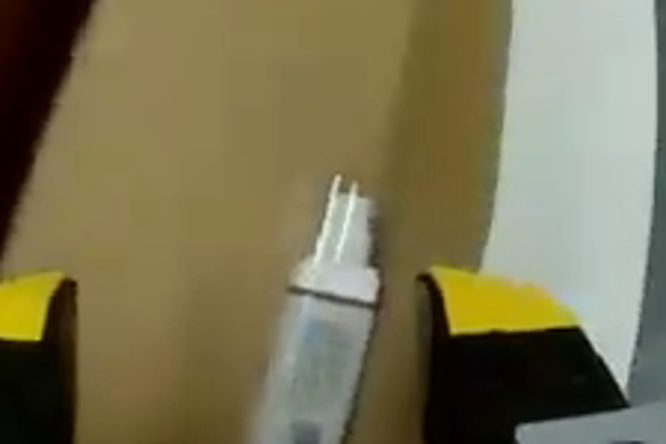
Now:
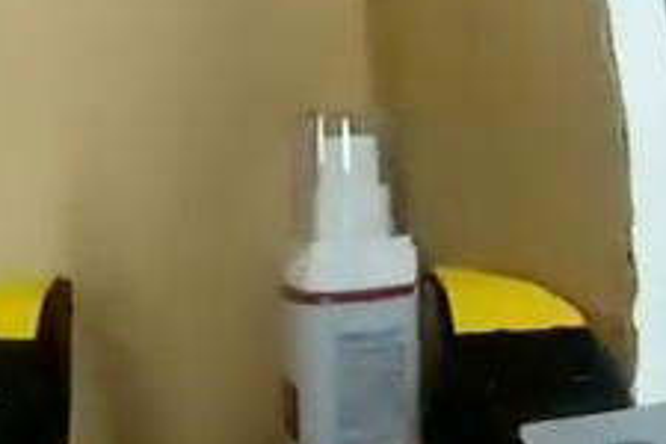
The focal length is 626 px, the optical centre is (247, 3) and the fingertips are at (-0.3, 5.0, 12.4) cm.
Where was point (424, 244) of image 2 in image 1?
[389, 283]
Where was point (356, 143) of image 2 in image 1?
[359, 201]
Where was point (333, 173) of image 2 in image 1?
[337, 216]
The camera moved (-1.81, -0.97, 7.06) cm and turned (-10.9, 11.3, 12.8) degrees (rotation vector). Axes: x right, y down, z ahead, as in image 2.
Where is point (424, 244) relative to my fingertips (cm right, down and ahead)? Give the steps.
Same point in image 1: (389, 283)
Lens distortion: large, but it mostly cancels out here
With the camera's turn undone = (389, 283) rotated by (10.9, -11.3, -12.8) degrees = (300, 123)
Parallax in x = 300 - 424 = -124 px
Pixels from centre = 300 - 247 = 53 px
Depth = (focal length * move right - pixels from centre * move ahead) / parallax = (626 * (-1.81) - 53 * 7.06) / (-124) = (-1133.06 - 374.18) / (-124) = -1507.24 / (-124) = 12.2 cm
Right of the camera ~ 3.7 cm
Down from the camera ~ 5.1 cm
Offset = (right, down, depth) - fingertips = (3.7, 5.1, 12.2) - (-0.3, 5.0, 12.4) = (4.0, 0.1, -0.2) cm
Between the fingers? maybe
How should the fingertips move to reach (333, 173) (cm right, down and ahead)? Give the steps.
Same point in image 1: (337, 216)
Lens distortion: too large to triangulate
Estimated depth ~ 13.2 cm
Right of the camera = (x - centre x) * depth / focal length = (333 - 247) * 13.2 / 626 = 1.8 cm
Down from the camera = (y - centre y) * depth / focal length = (173 - 3) * 13.2 / 626 = 3.6 cm
Offset = (right, down, depth) - fingertips = (1.8, 3.6, 13.2) - (-0.3, 5.0, 12.4) = (2.1, -1.4, 0.8) cm
Between the fingers? maybe
